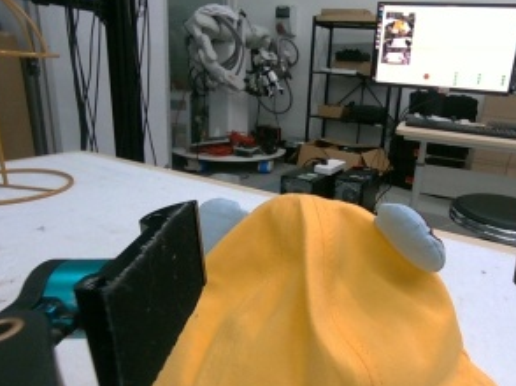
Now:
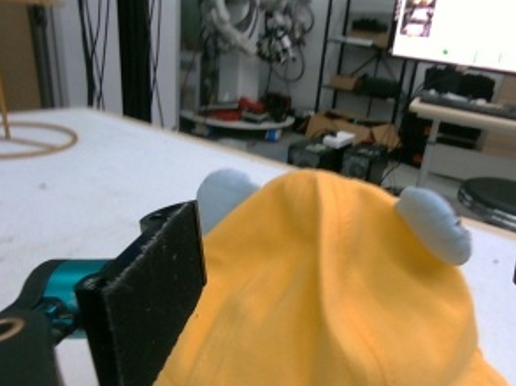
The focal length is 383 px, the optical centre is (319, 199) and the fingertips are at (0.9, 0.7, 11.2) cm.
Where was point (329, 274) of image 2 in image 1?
[316, 287]
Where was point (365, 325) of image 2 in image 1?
[352, 332]
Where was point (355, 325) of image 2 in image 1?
[342, 333]
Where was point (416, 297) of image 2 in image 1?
[400, 305]
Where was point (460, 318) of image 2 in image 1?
[443, 322]
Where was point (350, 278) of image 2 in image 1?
[336, 290]
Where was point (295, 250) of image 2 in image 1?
[284, 268]
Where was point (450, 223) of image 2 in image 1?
[423, 232]
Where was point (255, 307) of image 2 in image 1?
[249, 324]
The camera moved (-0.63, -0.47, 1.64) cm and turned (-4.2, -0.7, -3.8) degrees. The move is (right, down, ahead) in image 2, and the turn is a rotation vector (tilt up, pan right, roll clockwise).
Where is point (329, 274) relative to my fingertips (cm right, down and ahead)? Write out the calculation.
In image 1: (316, 287)
Lens distortion: small
Without the rotation = (316, 287) rotated by (4.2, 0.7, 3.8) degrees = (316, 258)
Disparity in y = 258 - 274 = -16 px
Pixels from centre = 258 - 199 = 59 px
Depth = (focal length * move down - pixels from centre * move ahead) / disparity = (383 * (-0.47) - 59 * 1.64) / (-16) = (-180.01 - 96.76) / (-16) = -276.77 / (-16) = 17.3 cm
Right of the camera = (x - centre x) * depth / focal length = (329 - 319) * 17.3 / 383 = 0.5 cm
Down from the camera = (y - centre y) * depth / focal length = (274 - 199) * 17.3 / 383 = 3.4 cm
From the fingertips = (right, down, depth) - fingertips = (0.5, 3.4, 17.3) - (0.9, 0.7, 11.2) = (-0.4, 2.7, 6.1) cm
Between the fingers? no
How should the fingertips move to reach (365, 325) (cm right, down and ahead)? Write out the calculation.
In image 1: (352, 332)
Lens distortion: small
Without the rotation = (352, 332) rotated by (4.2, 0.7, 3.8) degrees = (348, 303)
Disparity in y = 303 - 325 = -22 px
Pixels from centre = 303 - 199 = 104 px
Depth = (focal length * move down - pixels from centre * move ahead) / disparity = (383 * (-0.47) - 104 * 1.64) / (-22) = (-180.01 - 170.56) / (-22) = -350.57 / (-22) = 15.9 cm
Right of the camera = (x - centre x) * depth / focal length = (365 - 319) * 15.9 / 383 = 1.9 cm
Down from the camera = (y - centre y) * depth / focal length = (325 - 199) * 15.9 / 383 = 5.2 cm
From the fingertips = (right, down, depth) - fingertips = (1.9, 5.2, 15.9) - (0.9, 0.7, 11.2) = (1.0, 4.5, 4.7) cm
Between the fingers? no
